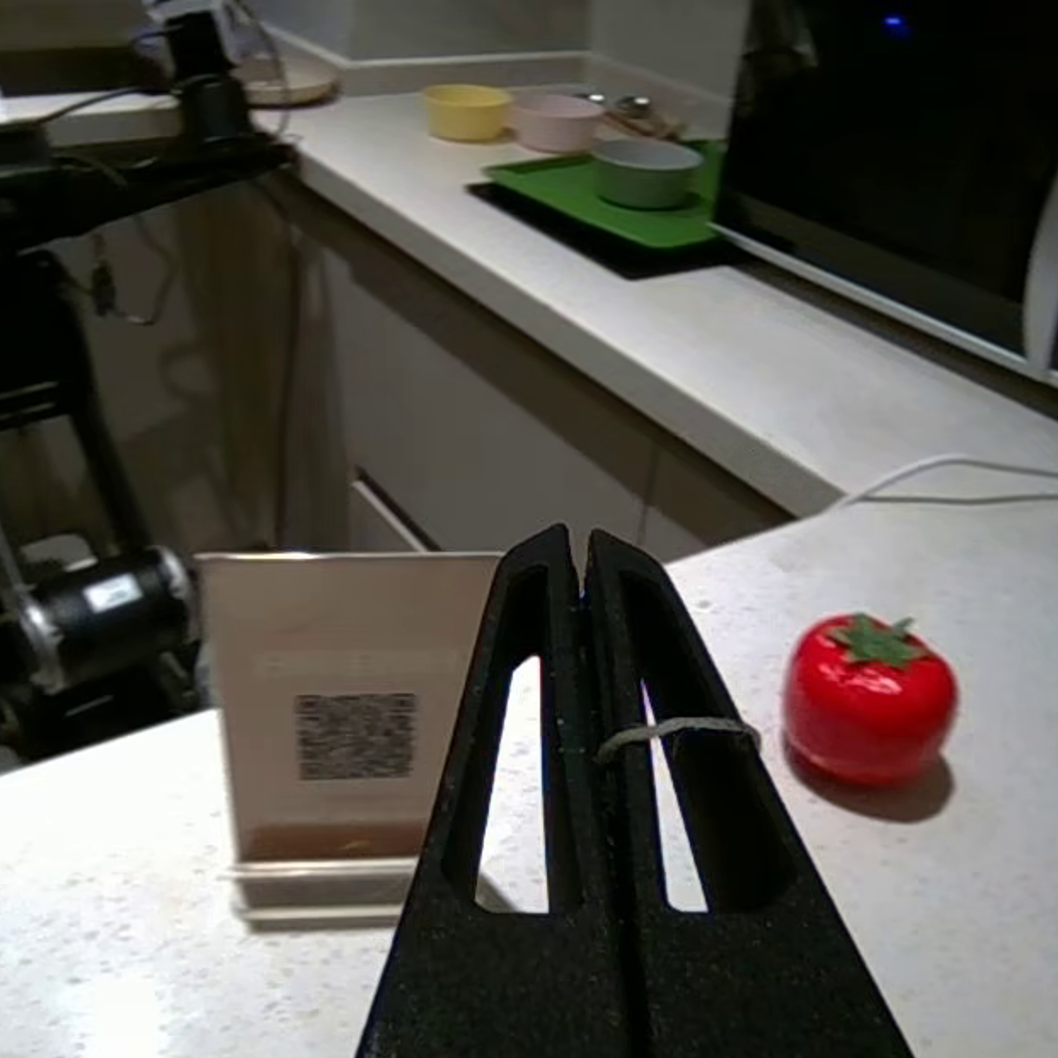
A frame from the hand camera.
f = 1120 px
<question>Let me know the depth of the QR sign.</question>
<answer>0.409 m.</answer>
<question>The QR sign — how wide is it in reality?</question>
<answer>0.043 m.</answer>
